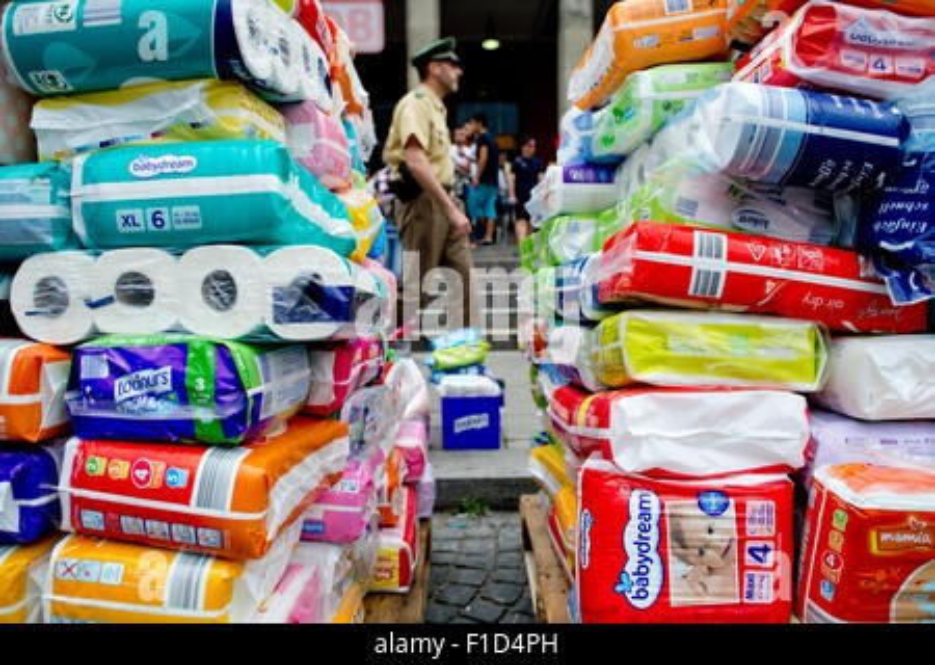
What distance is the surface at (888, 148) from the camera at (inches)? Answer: Approximately 36.0 in.
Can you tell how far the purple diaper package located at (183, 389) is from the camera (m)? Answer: Approximately 0.808 m.
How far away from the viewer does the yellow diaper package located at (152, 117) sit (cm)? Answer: Approximately 88.9 cm.
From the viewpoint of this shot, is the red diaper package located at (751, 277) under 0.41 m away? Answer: No.
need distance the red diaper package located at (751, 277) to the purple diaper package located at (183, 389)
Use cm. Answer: Approximately 75.5 cm.
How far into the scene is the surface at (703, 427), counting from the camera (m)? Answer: Approximately 0.928 m.
